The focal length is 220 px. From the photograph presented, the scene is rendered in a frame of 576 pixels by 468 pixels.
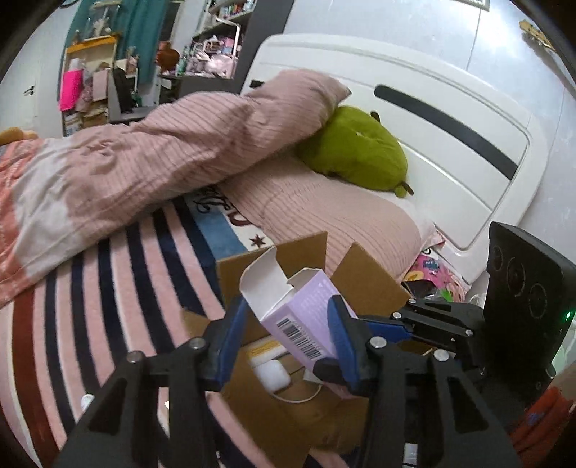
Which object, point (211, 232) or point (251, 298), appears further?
point (211, 232)

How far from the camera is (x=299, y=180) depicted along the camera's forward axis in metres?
0.55

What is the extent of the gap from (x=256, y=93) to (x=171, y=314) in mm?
521

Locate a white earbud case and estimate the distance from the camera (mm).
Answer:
[271,374], 250 mm

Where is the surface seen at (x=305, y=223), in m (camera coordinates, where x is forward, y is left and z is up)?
(0.439, -0.039, 0.041)

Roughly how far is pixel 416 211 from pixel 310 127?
352 millimetres

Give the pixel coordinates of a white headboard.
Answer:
(450, 119)

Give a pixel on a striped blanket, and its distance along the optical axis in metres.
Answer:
(107, 287), 0.284 metres

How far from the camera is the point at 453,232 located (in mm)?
513

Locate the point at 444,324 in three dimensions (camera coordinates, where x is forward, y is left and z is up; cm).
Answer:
(12.3, -11.5, -5.9)

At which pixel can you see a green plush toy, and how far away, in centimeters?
[356, 151], 52.0 centimeters

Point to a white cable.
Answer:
[296, 402]

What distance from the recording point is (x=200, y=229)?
0.45 metres

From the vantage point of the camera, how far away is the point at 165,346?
25.6cm

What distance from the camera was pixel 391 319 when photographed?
0.14 meters

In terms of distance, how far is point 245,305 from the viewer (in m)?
0.11

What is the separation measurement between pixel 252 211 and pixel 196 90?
41.74 inches

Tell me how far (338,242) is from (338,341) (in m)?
0.32

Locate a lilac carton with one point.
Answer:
[306,324]

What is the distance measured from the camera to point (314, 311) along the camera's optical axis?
0.387 feet

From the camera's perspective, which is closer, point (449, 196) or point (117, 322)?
point (117, 322)

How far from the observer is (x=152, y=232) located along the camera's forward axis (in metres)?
0.41
